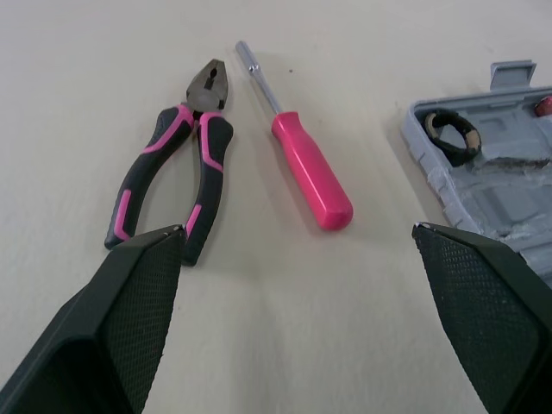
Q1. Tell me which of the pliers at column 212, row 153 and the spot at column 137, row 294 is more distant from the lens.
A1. the pliers at column 212, row 153

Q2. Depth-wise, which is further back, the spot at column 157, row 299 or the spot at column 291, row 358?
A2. the spot at column 291, row 358

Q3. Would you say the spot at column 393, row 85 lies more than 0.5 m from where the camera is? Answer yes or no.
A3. no

